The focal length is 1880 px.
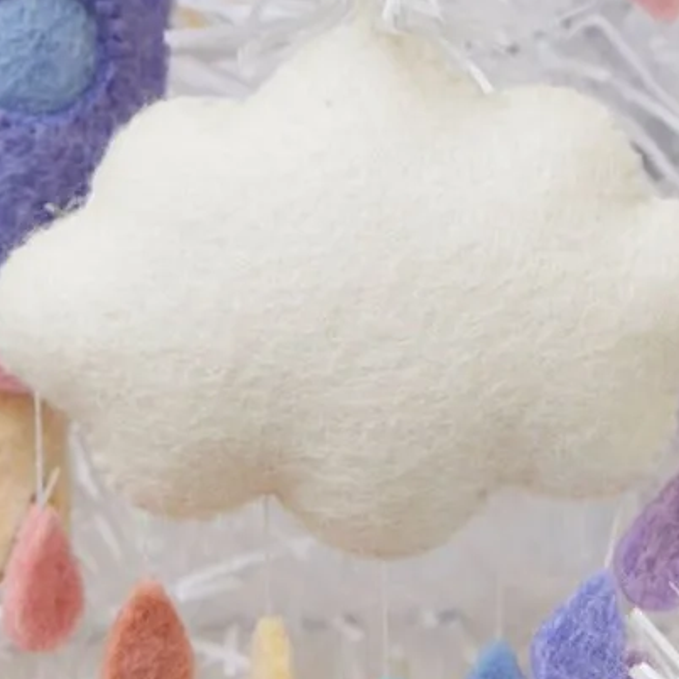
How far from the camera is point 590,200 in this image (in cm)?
39

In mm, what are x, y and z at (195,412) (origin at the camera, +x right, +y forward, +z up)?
(-29, 384, -15)

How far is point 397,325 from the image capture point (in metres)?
0.37

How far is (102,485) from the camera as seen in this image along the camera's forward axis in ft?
1.78

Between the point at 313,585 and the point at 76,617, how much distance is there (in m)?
0.10

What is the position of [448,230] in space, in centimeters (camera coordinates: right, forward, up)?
(2, 38, 2)

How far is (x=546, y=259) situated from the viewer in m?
0.38

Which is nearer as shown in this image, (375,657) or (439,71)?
(439,71)

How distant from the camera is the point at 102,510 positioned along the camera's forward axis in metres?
0.54

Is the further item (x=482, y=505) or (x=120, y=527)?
(x=120, y=527)

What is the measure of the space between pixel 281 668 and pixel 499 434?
99mm

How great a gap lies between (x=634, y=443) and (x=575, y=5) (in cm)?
19

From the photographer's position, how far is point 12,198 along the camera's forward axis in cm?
44

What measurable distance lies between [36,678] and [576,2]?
247mm

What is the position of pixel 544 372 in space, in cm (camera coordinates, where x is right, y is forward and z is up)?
(4, 38, -1)

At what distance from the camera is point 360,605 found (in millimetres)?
543

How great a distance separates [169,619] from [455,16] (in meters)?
0.16

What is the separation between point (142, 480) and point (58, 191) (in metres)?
0.08

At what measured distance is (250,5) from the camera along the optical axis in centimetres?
49

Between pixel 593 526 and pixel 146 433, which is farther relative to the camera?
pixel 593 526

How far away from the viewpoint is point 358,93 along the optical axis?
385 mm
